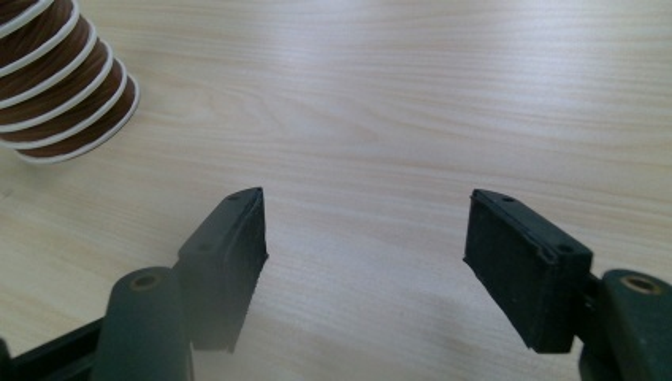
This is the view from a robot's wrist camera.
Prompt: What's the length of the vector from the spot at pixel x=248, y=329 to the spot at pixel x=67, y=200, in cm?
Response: 14.0

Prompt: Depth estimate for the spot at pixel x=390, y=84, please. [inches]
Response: 8.3

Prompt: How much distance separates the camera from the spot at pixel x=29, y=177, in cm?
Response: 21.2

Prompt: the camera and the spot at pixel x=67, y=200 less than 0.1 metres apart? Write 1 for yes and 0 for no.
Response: 0

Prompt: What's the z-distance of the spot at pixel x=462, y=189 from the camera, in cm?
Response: 16.4

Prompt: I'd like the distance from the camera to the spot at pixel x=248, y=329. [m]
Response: 0.142

